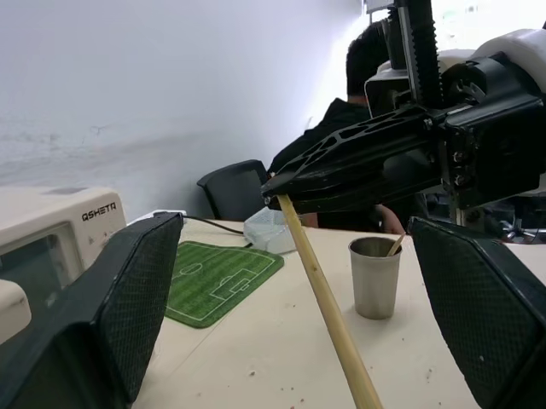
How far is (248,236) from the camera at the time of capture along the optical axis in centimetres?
67.2

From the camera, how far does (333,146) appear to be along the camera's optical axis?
0.425 feet

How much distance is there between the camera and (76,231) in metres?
0.242

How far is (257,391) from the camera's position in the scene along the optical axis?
0.304 m

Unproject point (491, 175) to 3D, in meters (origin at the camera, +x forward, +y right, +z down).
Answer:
(0.120, 0.081, -0.011)

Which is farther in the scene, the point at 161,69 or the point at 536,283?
the point at 161,69

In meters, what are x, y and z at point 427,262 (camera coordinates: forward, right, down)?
(0.092, 0.044, 0.016)

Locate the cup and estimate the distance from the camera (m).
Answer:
(374, 276), 0.377 m

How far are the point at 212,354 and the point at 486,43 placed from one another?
1.164 ft

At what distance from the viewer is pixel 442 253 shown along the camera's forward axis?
8.5cm

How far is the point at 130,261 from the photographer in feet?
0.221

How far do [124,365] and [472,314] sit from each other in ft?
0.242

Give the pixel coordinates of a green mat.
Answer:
(223,281)

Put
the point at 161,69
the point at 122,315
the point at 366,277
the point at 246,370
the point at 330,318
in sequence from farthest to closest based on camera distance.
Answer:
the point at 161,69, the point at 366,277, the point at 246,370, the point at 330,318, the point at 122,315

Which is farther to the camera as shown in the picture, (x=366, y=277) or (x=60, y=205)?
(x=366, y=277)

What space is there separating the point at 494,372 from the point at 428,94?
0.110 meters

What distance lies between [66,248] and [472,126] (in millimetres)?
254

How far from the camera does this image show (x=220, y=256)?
0.600 meters

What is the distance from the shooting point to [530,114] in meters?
0.110
